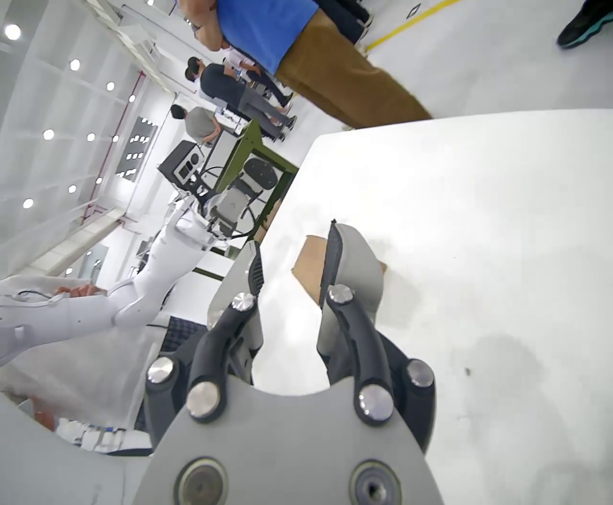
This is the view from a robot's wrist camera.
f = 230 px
| dist point 353,138 to point 507,207 (millimeters) | 374 |
| dist point 507,27 to point 480,119 (millimeters) | 1302 |
| dist point 96,268 to point 521,237 (millimeters) | 6872 |
| point 480,119 z-depth (millimeters) | 266 |
| measured depth of point 96,268 (millimeters) | 5008 |
| point 507,27 observed depth (millimeters) | 924 |
| point 353,138 depth estimate (millimeters) | 515 |
